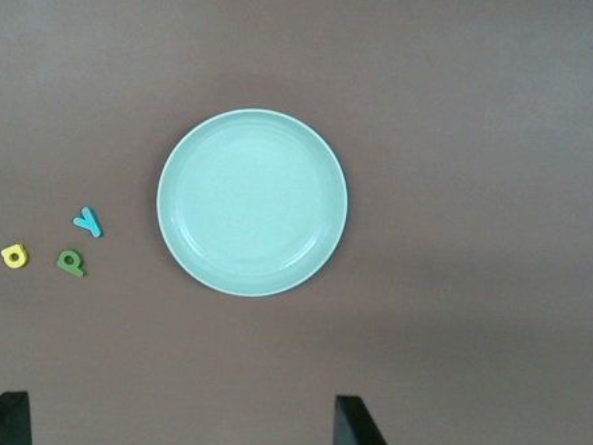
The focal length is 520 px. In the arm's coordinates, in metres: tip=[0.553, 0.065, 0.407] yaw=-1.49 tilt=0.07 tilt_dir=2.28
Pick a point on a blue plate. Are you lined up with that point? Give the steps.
Blue plate: at (251, 202)
Spot straight below the gripper: (228, 214)
Gap right in the image: about 0.024 m
Gap up in the image: about 0.013 m
Image right, in the arm's axes = (cos(yaw), sin(yaw)) = (cos(-1.49), sin(-1.49)) = (0.081, -0.997)
Image up, in the arm's axes = (-sin(yaw), cos(yaw)) = (0.997, 0.081)
Move = gap right * image right + gap up * image up = 0.024 * (0.081, -0.997) + 0.013 * (0.997, 0.081) = (0.015, -0.023) m
New position = tip + move = (0.553, 0.065) + (0.015, -0.023) = (0.568, 0.042) m
Distance to move = sqrt(0.015^2 + (-0.023)^2) = 0.027 m
Lined up (within 0.02 m)? 0.027 >= 0.02, so no
